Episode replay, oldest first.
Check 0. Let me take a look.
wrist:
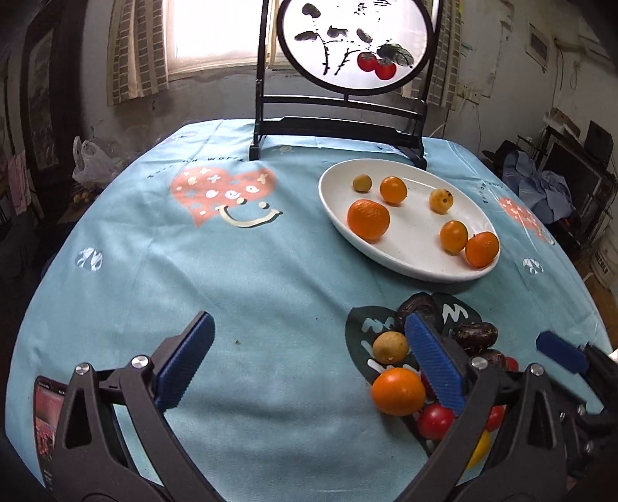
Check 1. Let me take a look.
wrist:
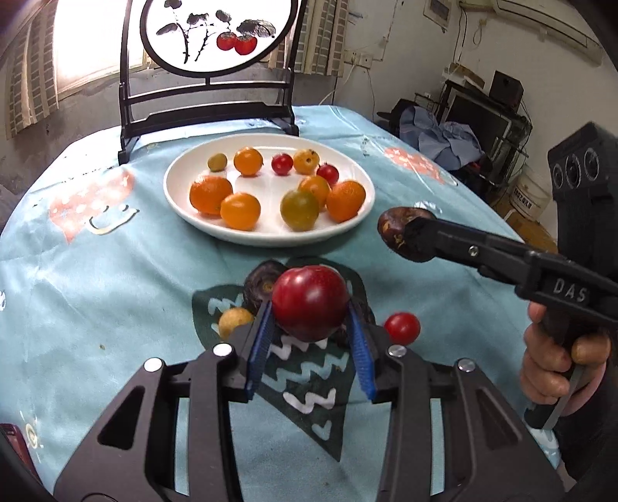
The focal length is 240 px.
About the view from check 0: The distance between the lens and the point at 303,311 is 194 mm.
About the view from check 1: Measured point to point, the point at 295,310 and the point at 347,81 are 1307 mm apart.
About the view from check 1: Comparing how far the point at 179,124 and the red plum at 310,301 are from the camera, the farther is the point at 179,124.
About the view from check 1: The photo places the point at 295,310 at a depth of 104 mm.
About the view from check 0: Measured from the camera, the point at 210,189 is 306 mm away.
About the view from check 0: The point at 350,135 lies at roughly 457 mm from the camera.
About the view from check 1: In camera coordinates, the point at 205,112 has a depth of 391 mm.
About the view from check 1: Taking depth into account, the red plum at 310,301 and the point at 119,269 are 189 mm apart.
